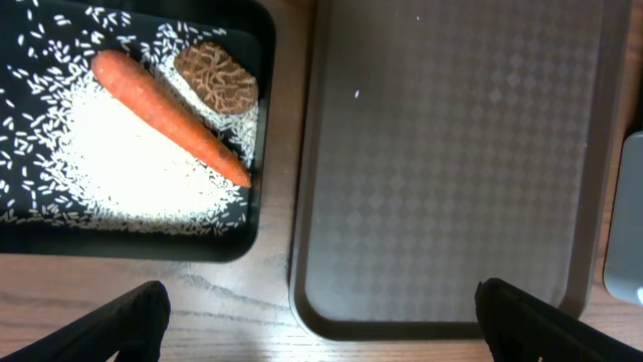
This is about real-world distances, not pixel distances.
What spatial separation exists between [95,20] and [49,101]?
6.9 centimetres

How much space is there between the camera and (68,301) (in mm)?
253

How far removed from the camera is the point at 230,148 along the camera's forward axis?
26.2 centimetres

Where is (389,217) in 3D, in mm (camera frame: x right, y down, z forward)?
(58, 32, 292)

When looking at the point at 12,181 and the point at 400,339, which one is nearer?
the point at 12,181

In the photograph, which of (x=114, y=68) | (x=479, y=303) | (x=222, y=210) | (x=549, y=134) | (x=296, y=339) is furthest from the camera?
(x=549, y=134)

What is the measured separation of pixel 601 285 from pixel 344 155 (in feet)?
1.032

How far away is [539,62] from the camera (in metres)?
0.310

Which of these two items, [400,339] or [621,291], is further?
[621,291]

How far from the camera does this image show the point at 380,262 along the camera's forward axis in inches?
11.57

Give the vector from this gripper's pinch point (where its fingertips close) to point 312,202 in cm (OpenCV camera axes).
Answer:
(-0.9, -1.6, 18.4)

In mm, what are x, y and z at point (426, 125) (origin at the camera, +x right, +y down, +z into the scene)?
(92, -50, 293)

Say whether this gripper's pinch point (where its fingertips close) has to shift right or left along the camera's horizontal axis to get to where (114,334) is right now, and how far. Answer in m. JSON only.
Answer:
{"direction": "left", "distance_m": 0.045}

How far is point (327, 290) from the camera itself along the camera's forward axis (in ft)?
0.940

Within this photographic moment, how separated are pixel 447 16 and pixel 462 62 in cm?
4.3

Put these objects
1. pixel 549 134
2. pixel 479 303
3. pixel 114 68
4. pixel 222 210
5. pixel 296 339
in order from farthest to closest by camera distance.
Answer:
1. pixel 549 134
2. pixel 296 339
3. pixel 222 210
4. pixel 114 68
5. pixel 479 303

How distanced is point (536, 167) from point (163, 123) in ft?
1.097

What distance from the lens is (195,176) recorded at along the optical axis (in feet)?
0.847

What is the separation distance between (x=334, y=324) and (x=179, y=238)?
0.152 metres

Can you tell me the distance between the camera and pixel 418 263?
0.301m

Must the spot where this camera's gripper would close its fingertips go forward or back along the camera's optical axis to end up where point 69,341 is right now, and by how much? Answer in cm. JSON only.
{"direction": "back", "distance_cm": 3.5}

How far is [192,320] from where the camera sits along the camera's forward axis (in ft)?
0.882

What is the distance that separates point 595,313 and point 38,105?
0.547 metres

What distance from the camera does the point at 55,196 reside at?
0.242 m

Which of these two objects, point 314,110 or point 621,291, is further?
point 621,291

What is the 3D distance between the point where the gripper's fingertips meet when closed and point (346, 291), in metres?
0.206

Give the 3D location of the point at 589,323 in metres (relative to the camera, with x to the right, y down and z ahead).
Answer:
(0.283, 0.151, 0.344)
